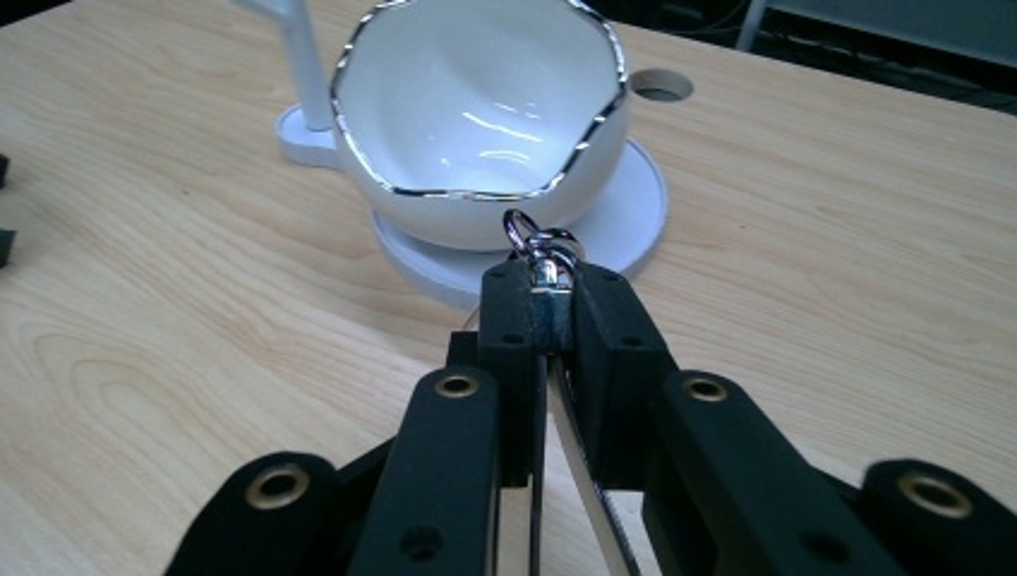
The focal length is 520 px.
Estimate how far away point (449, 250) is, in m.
0.269
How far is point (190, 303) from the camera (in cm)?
26.4
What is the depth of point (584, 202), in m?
0.231
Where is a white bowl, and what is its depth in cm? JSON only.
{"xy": [480, 94], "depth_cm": 29.0}
